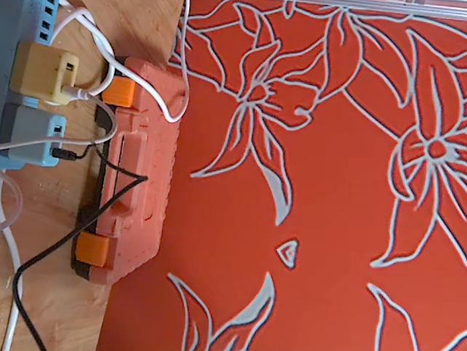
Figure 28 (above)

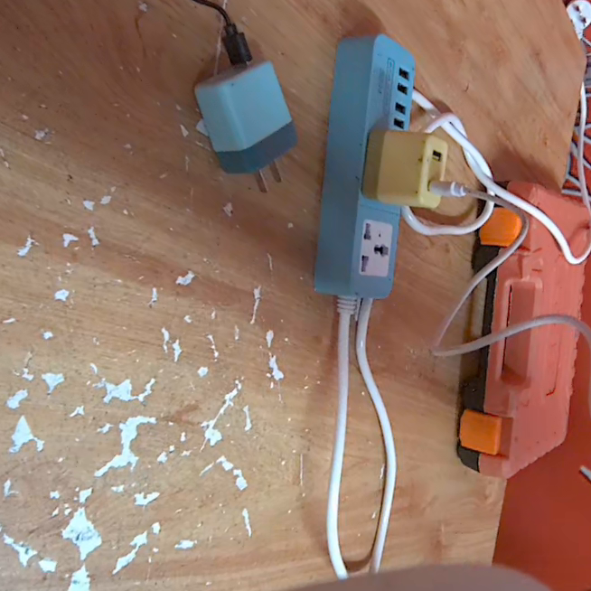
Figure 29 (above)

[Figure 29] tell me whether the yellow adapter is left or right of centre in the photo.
right
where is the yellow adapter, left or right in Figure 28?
left
